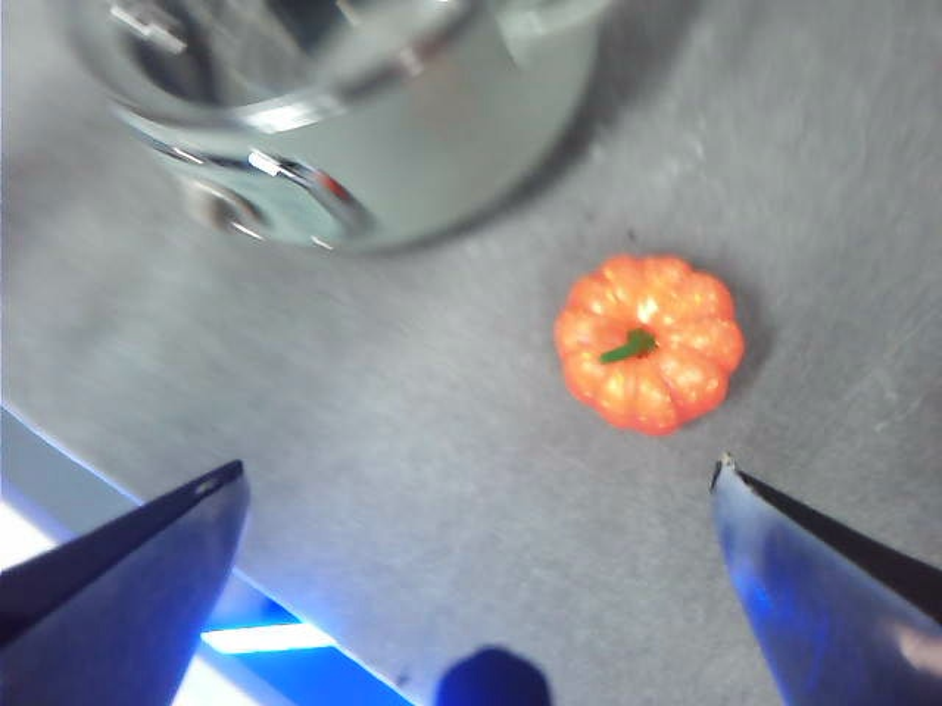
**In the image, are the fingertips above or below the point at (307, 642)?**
Above.

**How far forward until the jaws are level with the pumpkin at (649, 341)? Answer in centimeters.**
14.8

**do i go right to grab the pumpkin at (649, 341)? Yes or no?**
Yes.

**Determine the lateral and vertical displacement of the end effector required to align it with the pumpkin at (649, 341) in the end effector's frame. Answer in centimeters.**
right: 7.1, down: 2.6

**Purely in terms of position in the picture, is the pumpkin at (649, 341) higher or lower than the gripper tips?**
Higher.

